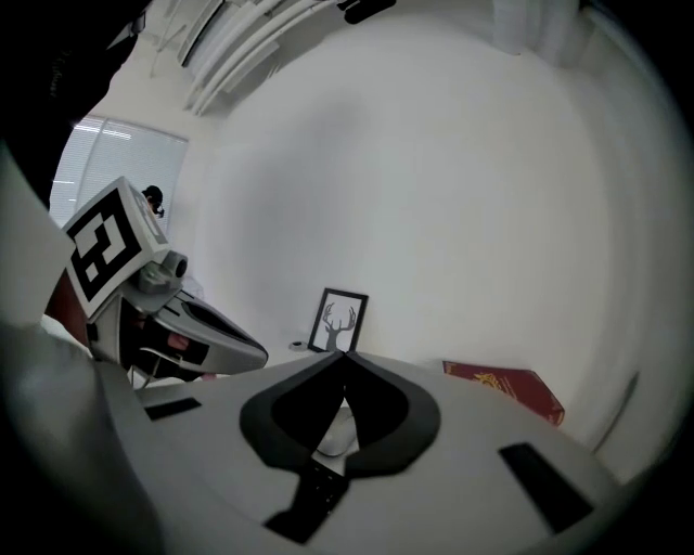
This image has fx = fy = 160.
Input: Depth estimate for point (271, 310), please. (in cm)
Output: Roughly 68.5 cm.
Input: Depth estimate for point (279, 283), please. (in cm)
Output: Roughly 65.6 cm.
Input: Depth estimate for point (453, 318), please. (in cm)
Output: Roughly 36.6 cm.
